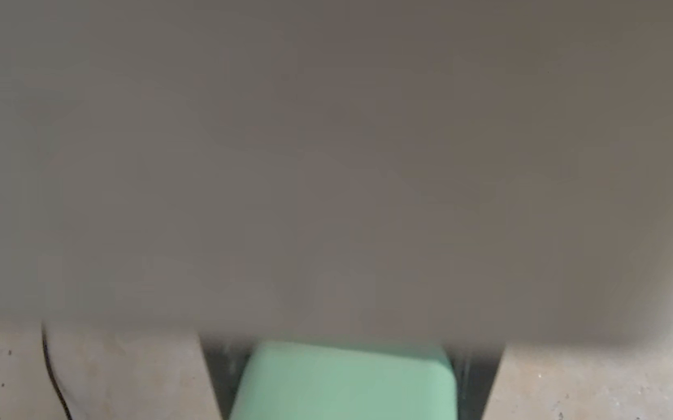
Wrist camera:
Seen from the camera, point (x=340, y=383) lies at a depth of 10 cm.
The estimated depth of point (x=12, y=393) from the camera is 41 cm.
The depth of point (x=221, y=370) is 11 cm.
